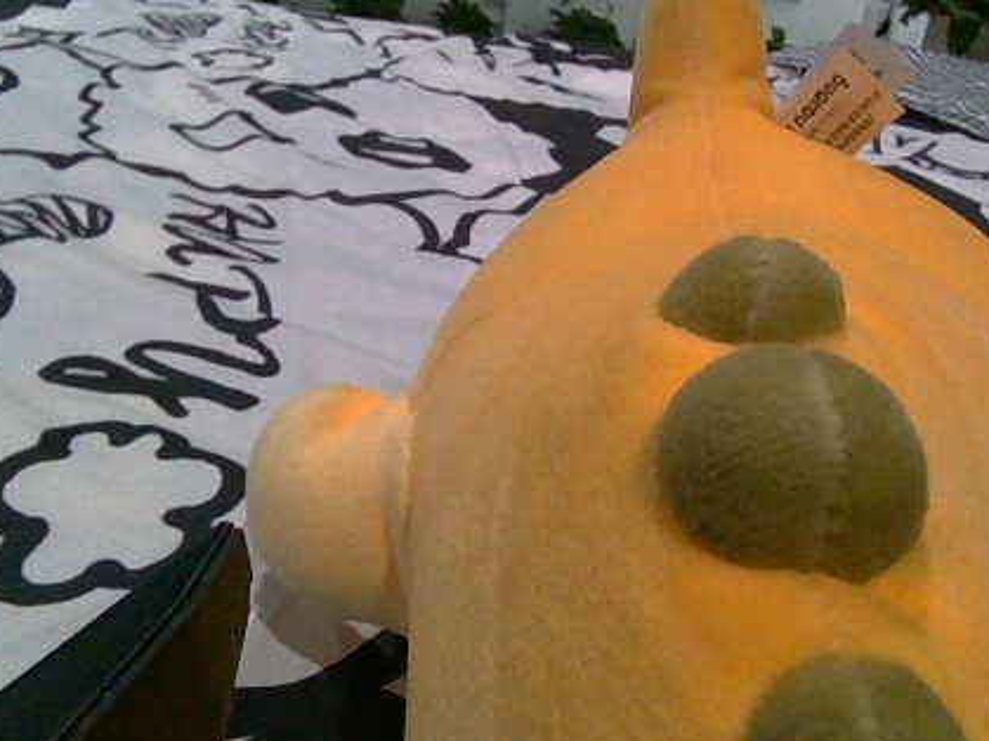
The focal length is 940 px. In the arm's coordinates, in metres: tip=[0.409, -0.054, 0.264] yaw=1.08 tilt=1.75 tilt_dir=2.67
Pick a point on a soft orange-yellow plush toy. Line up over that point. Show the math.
Soft orange-yellow plush toy: at (551, 576)
Going straight down, the gripper lands at: (623, 560)
Gap right in the image ≈ -0.008 m
Gap up in the image ≈ -0.012 m
Image right, in the arm's axes = (cos(yaw), sin(yaw)) = (cos(1.08), sin(1.08)) = (0.471, 0.882)
Image up, in the arm's axes = (-sin(yaw), cos(yaw)) = (-0.882, 0.471)
Move = gap right × image right + gap up × image up = -0.008 × (0.471, 0.882) + (-0.012) × (-0.882, 0.471) = (0.007, -0.013) m
New position = tip + move = (0.409, -0.054) + (0.007, -0.013) = (0.416, -0.067) m
Distance to move = √(0.007² + (-0.013)²) = 0.015 m
Lined up to begin with (within 0.02 m)? 0.015 < 0.02, so yes
